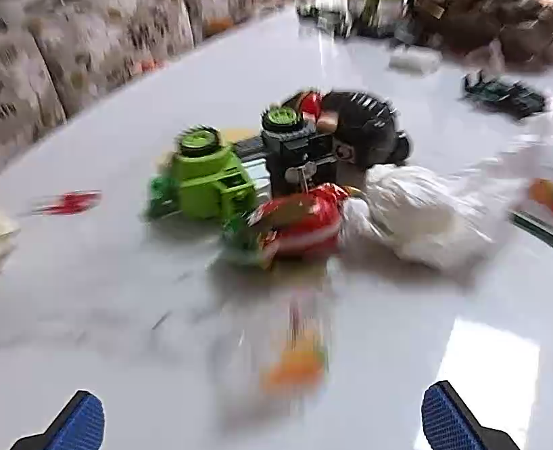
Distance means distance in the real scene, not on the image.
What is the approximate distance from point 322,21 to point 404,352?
65.0cm

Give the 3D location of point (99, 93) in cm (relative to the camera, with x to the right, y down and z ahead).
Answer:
(-69.1, -54.2, 149.4)

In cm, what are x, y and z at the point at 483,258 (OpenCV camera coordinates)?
(11.4, 1.6, 20.8)

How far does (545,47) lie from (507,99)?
24.8 centimetres

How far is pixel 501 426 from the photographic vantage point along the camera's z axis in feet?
0.44

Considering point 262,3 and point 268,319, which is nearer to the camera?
point 268,319

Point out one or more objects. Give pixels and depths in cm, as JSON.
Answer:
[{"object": "white crumpled plastic bag", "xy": [422, 216], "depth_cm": 19.8}, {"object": "red snack bag", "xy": [300, 227], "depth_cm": 20.4}, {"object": "small red scrap", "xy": [67, 203], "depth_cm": 29.4}]

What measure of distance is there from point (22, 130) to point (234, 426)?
1.43 meters

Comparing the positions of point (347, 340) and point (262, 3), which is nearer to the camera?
point (347, 340)

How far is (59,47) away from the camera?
1288 mm

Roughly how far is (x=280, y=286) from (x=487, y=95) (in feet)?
1.02

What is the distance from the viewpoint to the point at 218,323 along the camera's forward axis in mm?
189

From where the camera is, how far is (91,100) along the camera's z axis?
1470mm

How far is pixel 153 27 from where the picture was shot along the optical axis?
1679 millimetres

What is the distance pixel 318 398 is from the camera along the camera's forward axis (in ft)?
0.51

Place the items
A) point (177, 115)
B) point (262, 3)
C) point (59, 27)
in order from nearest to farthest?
1. point (177, 115)
2. point (59, 27)
3. point (262, 3)

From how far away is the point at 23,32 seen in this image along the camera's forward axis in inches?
46.01

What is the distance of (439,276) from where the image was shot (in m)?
0.20
